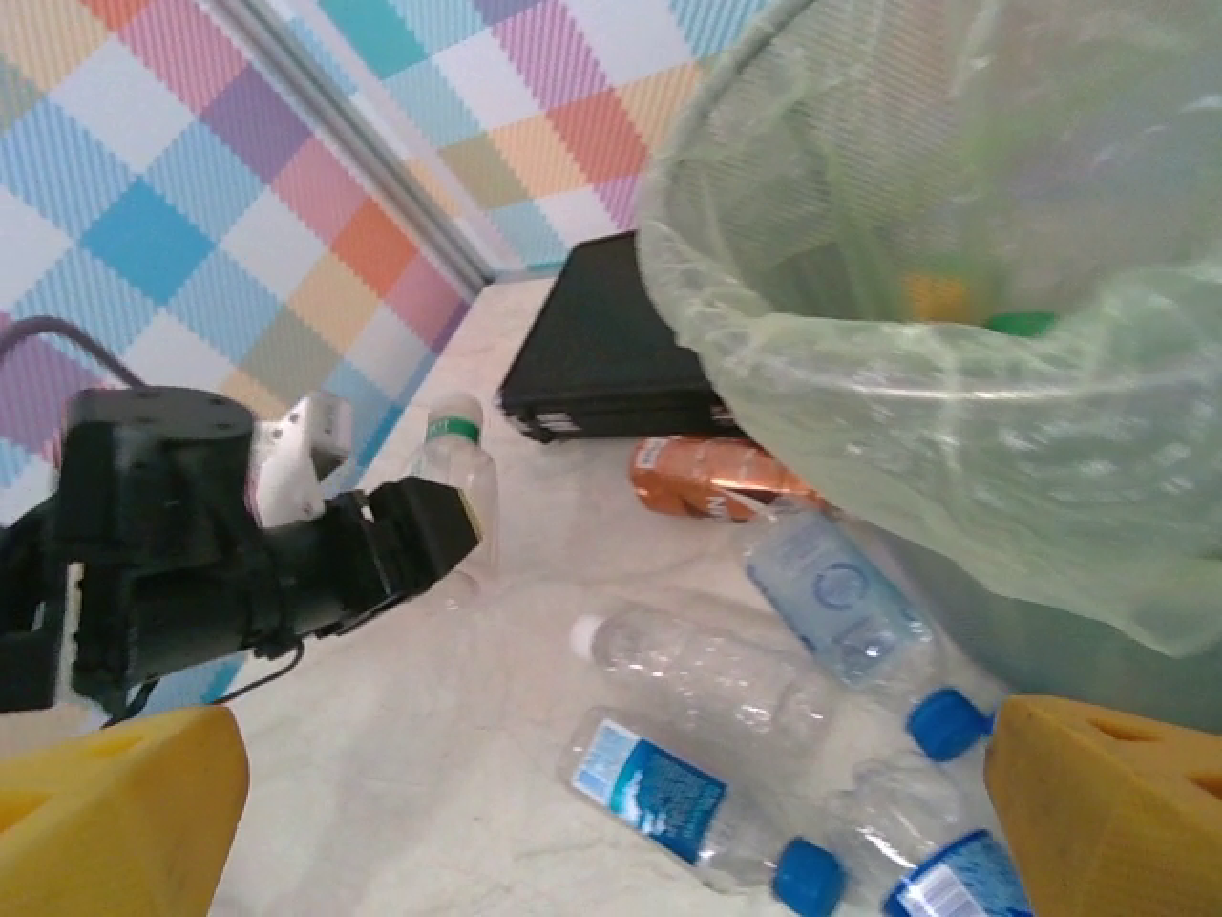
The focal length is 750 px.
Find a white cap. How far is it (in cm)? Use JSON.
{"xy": [587, 625], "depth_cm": 48.3}
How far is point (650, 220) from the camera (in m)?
0.25
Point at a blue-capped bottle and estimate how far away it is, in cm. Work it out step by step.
Pixel: (694, 812)
Edges: (678, 858), (731, 783)
Size in the image = √((731 − 678)² + (858 − 783)²) = 92 px
True size ≈ 4.4 cm
Distance = focal length × true size ÷ size in the image = 750 × 4.4 ÷ 92 = 35.9 cm
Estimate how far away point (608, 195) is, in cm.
77.8
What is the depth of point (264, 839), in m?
0.59
